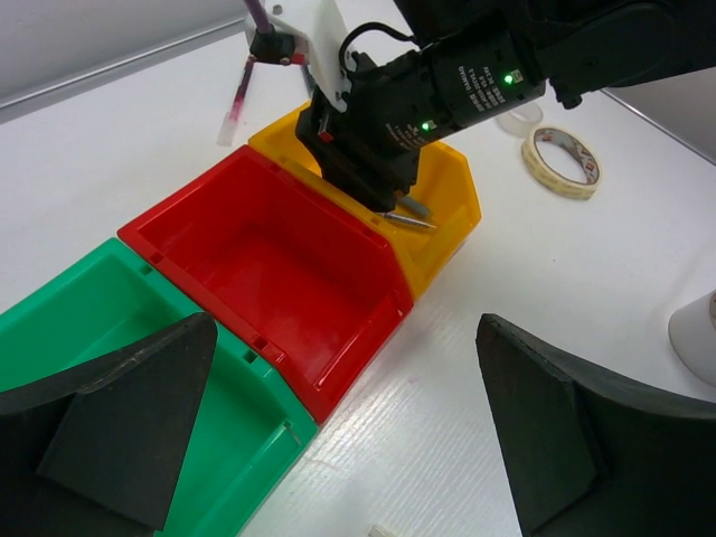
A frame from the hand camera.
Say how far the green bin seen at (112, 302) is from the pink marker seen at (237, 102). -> 10.6 in.
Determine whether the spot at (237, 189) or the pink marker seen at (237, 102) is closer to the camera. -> The spot at (237, 189).
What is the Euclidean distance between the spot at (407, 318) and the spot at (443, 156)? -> 5.7 in.
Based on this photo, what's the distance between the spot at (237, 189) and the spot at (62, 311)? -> 5.8 in.
